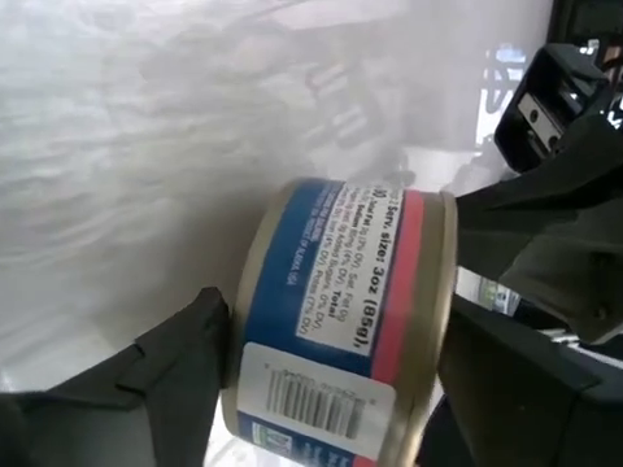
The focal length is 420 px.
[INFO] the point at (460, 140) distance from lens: 30 cm
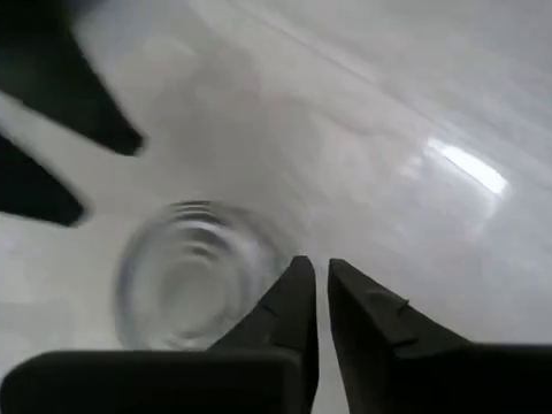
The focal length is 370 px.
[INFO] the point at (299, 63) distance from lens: 20 cm
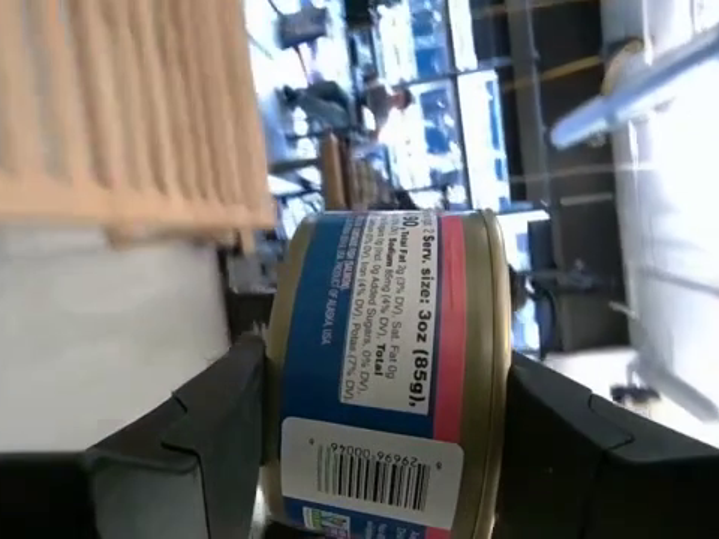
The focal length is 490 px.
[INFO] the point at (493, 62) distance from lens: 420 cm
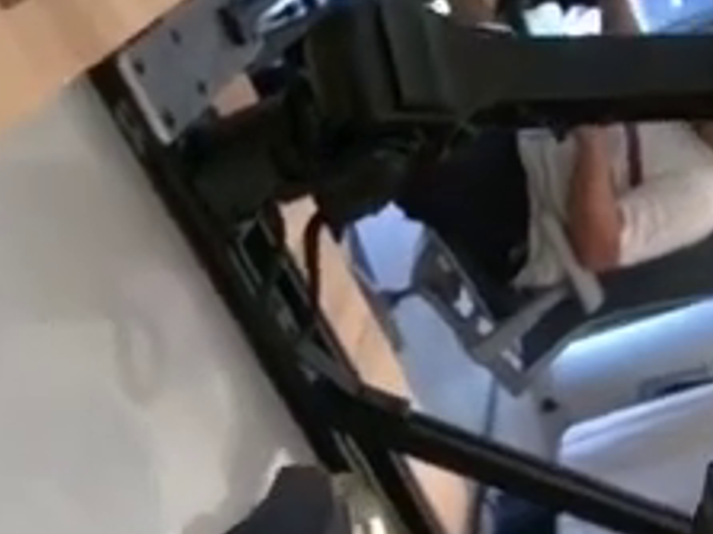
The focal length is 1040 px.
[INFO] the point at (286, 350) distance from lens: 57 cm
